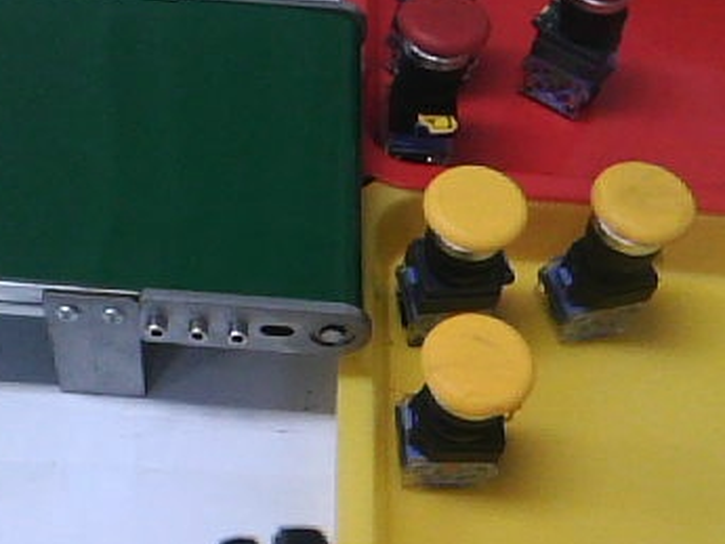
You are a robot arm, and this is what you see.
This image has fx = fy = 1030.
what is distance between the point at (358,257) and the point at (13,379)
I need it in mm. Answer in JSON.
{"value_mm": 147}

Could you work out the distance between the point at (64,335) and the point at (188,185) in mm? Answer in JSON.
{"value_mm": 71}

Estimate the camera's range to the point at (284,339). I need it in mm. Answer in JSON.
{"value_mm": 364}

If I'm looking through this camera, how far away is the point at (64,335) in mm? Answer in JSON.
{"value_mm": 364}

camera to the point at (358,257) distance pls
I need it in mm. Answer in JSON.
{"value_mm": 372}

